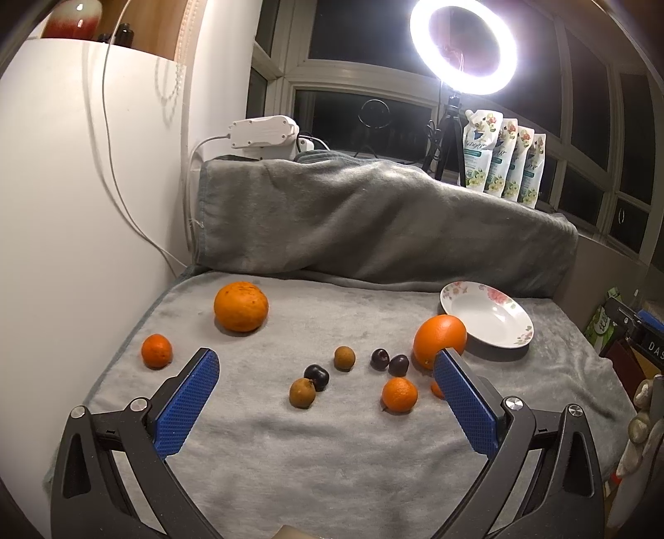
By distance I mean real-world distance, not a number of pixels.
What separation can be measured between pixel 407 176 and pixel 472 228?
0.493ft

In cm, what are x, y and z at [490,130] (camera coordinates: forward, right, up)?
(45.1, 39.7, 35.3)

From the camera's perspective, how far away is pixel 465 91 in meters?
0.371

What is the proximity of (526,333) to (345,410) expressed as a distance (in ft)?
1.016

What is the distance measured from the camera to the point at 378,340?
1.075ft

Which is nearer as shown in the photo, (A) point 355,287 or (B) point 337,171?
(B) point 337,171

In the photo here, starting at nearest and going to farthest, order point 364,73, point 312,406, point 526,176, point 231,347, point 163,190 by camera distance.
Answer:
1. point 312,406
2. point 231,347
3. point 163,190
4. point 526,176
5. point 364,73

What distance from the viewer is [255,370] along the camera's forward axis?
26.4 centimetres

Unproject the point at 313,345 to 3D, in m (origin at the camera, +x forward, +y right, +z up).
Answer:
(0.311, -0.018, -0.087)

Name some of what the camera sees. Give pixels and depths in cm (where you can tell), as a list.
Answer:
- white wall panel (83,207)
- big rough orange (240,307): 29.8 cm
- grey blanket (332,456): 18.2 cm
- blanket-covered backrest (373,224): 40.0 cm
- floral white plate (485,319): 37.1 cm
- smooth orange (439,339): 26.5 cm

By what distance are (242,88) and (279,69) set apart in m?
0.496

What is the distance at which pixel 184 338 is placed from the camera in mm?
286

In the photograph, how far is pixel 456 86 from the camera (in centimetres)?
36.5

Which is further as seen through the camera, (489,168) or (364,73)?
(364,73)

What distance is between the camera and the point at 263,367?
0.269 m

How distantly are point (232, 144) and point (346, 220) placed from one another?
0.815ft

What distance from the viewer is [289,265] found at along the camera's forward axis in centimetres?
42.5

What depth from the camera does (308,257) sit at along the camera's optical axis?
0.420 m
